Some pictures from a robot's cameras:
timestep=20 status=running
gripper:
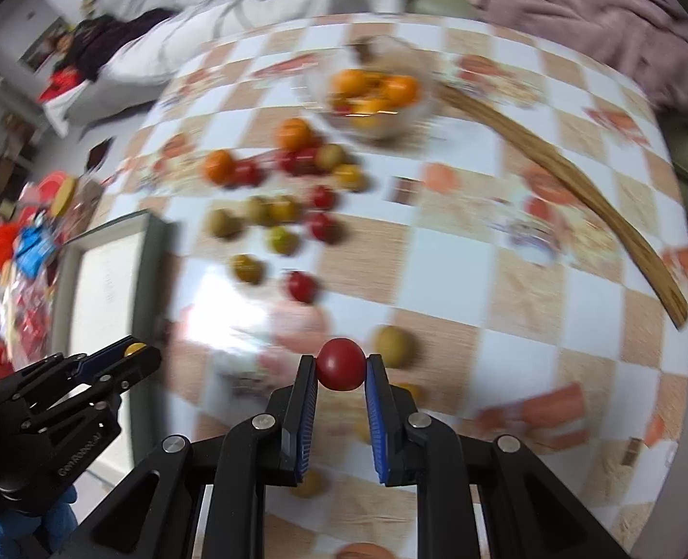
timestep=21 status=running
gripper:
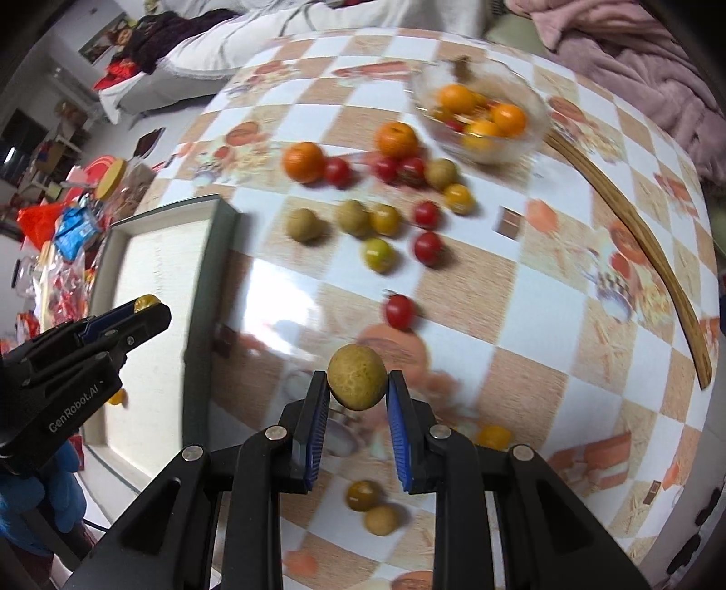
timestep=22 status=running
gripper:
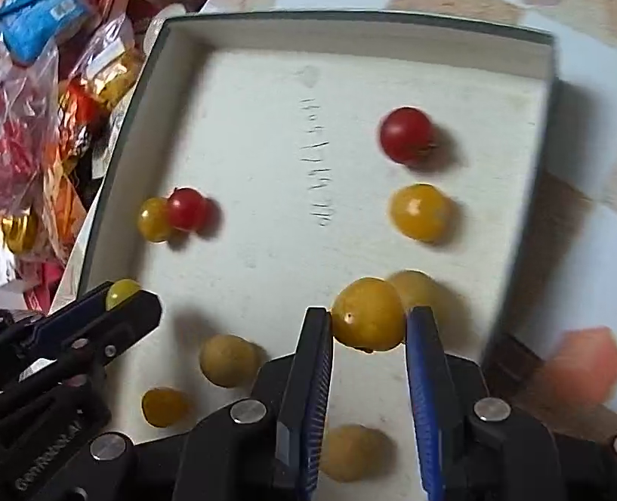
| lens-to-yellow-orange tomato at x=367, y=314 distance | 4.8 in |
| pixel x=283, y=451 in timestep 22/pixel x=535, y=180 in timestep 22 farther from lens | pixel x=535, y=180 in timestep 22 |
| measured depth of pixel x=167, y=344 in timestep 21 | 8.7 in |
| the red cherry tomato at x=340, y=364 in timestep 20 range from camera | 4.5 in |
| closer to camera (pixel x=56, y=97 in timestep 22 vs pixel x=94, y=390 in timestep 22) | pixel x=94, y=390 in timestep 22 |
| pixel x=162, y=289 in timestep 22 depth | 9.9 in |
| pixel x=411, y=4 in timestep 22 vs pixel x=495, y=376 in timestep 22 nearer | pixel x=495, y=376 in timestep 22 |
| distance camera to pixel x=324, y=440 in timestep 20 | 7.5 in |
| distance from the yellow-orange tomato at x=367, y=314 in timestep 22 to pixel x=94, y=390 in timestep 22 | 3.7 in |
